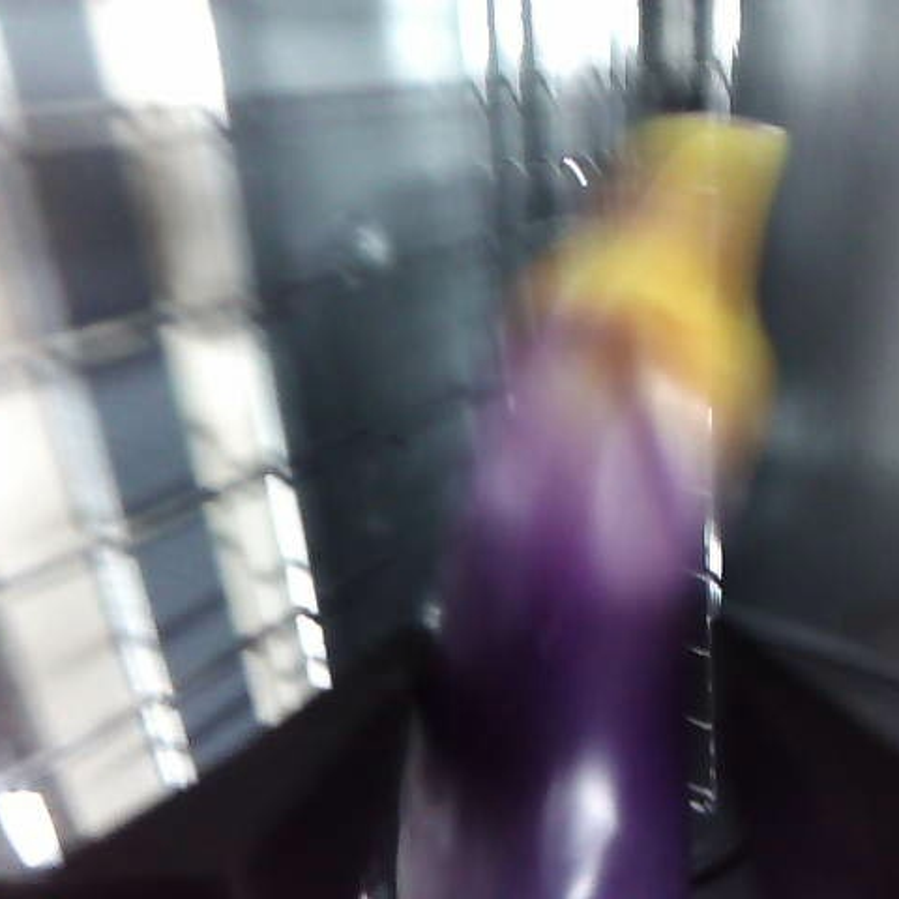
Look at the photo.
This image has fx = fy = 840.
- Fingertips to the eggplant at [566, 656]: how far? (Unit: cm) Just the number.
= 2.2
